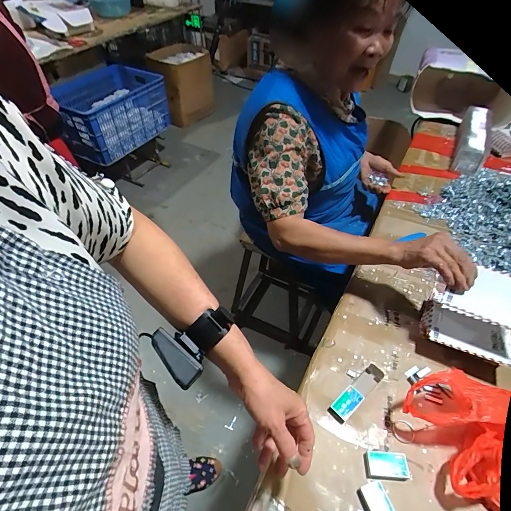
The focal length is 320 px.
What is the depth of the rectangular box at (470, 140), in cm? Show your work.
Endpoints: (480, 106), (467, 174)
True size ~ 21.5 cm
Size in the image = sqrt((480 - 467)**2 + (174 - 106)**2) = 69 px
Distance = focal length * true size / size in the image = 320 * 21.5 / 69 = 99.7 cm
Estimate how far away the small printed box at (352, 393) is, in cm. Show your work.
Endpoints: (378, 367), (334, 418)
True size ~ 10.5 cm
Size in the image = sqrt((378 - 334)**2 + (418 - 367)**2) = 67 px
Distance = focal length * true size / size in the image = 320 * 10.5 / 67 = 50.1 cm
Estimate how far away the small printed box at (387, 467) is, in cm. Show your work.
Endpoints: (364, 463), (408, 466)
True size ~ 6.1 cm
Size in the image = sqrt((408 - 364)**2 + (466 - 463)**2) = 44 px
Distance = focal length * true size / size in the image = 320 * 6.1 / 44 = 44.4 cm
